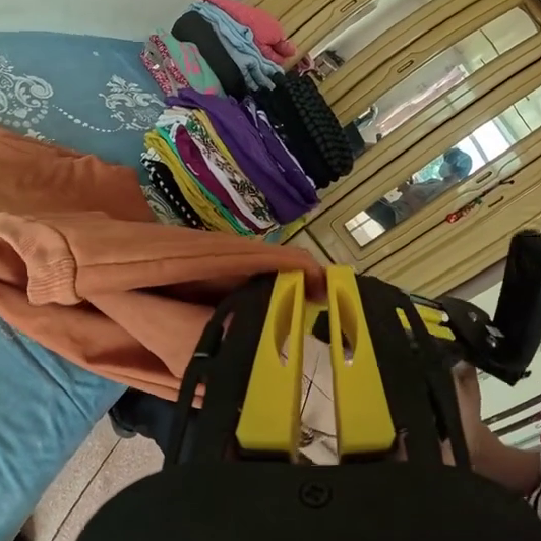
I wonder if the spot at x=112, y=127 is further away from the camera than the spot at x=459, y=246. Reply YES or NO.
NO
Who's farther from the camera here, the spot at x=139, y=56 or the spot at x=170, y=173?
spot at x=139, y=56
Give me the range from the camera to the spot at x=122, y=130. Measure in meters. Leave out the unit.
0.94
